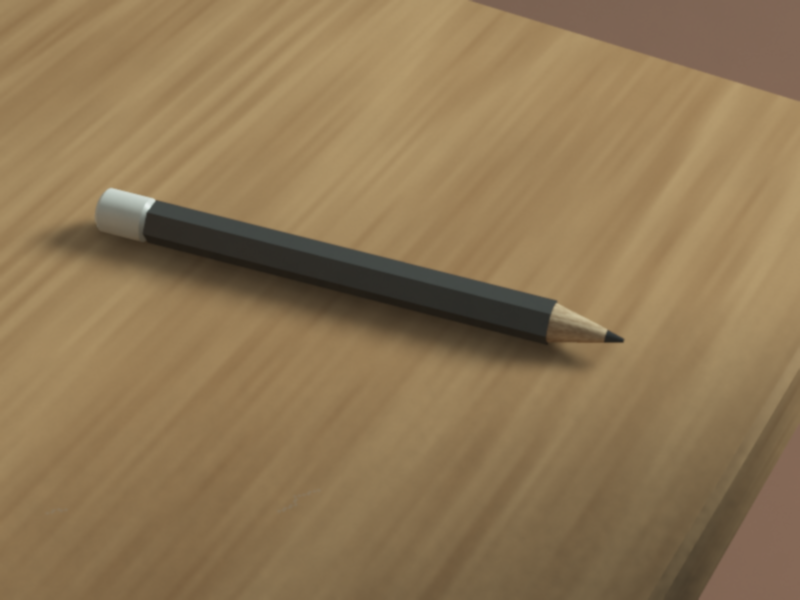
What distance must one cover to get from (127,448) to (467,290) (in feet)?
0.269

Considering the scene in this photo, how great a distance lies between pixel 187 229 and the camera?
466 millimetres

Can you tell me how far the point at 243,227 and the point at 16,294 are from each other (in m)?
0.052

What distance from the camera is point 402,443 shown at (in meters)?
0.426

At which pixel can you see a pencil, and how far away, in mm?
(345, 270), 457 mm

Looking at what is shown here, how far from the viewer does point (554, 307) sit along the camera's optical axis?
1.469 ft

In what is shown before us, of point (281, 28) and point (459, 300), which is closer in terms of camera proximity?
point (459, 300)

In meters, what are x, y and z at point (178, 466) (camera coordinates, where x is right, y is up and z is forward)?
(-0.044, -0.033, 0.418)

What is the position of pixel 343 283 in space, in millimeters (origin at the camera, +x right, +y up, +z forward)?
(-12, 4, 458)

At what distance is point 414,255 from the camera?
47.5 cm

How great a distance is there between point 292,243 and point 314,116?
6.5 cm

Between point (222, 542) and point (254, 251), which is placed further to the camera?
point (254, 251)

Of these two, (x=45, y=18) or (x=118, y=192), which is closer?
(x=118, y=192)

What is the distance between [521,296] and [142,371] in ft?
0.271

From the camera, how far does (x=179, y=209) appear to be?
469mm

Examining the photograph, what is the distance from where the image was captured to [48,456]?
1.375ft

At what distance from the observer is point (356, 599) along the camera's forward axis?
0.392 metres

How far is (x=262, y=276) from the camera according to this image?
46.7 centimetres
